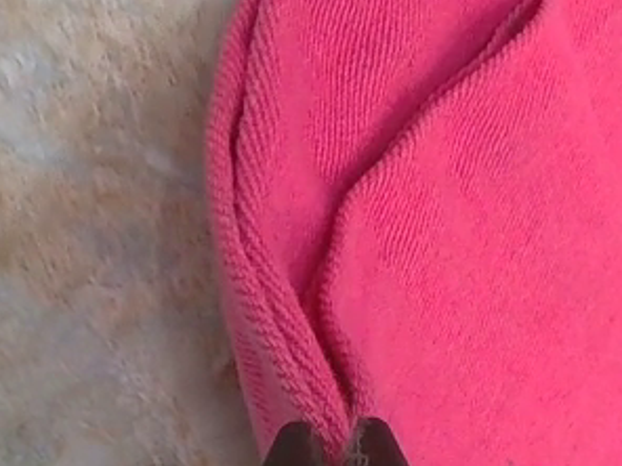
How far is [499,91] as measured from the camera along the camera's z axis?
0.567ft

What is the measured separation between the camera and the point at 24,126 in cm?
12.5

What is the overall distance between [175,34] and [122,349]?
54 mm

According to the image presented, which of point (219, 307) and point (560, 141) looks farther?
point (560, 141)

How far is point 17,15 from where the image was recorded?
0.122 meters

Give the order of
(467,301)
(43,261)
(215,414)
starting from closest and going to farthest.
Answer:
(43,261) < (215,414) < (467,301)

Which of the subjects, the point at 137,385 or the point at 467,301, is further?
the point at 467,301

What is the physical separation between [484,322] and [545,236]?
0.083ft

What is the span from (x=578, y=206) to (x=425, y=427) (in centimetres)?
6.4

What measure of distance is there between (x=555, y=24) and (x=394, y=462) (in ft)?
0.418

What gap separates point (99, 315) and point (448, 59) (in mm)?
86

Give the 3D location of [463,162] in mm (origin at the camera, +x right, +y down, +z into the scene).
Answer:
(32, -15, 172)

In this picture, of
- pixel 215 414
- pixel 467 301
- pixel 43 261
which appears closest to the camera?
pixel 43 261

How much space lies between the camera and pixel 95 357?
0.138 meters

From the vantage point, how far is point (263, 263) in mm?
142

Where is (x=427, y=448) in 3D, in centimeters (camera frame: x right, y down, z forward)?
(2.5, 4.6, 18.0)

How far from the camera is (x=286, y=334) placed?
0.139 metres

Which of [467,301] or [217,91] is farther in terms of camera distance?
[467,301]

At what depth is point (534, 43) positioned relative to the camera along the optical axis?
17.6 centimetres

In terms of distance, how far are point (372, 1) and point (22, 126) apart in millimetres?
69

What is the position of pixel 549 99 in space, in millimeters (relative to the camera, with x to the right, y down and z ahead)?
(53, -30, 182)

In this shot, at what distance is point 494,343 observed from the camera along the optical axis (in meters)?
0.187

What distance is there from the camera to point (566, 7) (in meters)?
0.180
